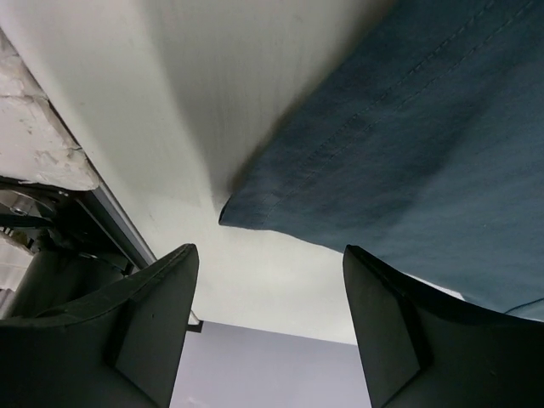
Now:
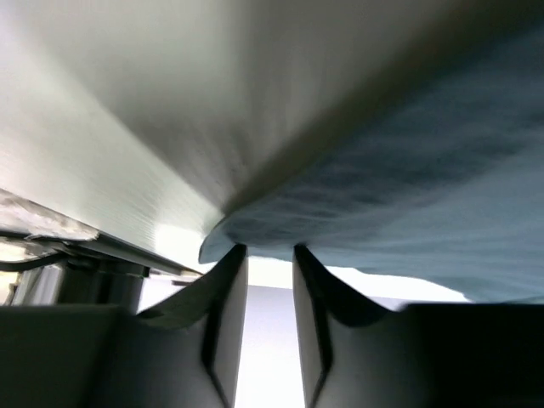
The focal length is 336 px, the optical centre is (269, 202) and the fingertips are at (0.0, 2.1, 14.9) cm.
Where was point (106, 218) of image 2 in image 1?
[118, 156]
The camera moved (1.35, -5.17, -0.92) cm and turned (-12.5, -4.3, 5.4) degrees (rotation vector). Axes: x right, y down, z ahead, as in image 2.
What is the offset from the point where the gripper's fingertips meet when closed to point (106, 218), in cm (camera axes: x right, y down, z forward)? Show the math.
Match in image 1: (118, 156)
Lens distortion: small
With the camera's turn undone = (118, 156) rotated by (12.5, 4.3, -5.4) degrees = (134, 95)
Shift in y = 95 - 218 = -123 px
Pixels from centre = 95 - 202 = -107 px
Depth = (focal length · move down - pixels from centre · move ahead) / shift = (336 · (-5.17) - (-107) · (-0.92)) / (-123) = (-1737.12 - 98.44) / (-123) = -1835.56 / (-123) = 14.9 cm
Right of the camera = (x - centre x) · depth / focal length = (106 - 269) · 14.9 / 336 = -7.2 cm
Down from the camera = (y - centre y) · depth / focal length = (218 - 202) · 14.9 / 336 = 0.7 cm
From the fingertips = (right, down, depth) - fingertips = (-7.2, 0.7, 14.9) - (0.0, 2.1, 14.9) = (-7.2, -1.4, 0.0) cm
If I closed now, would that point be between the fingertips? no
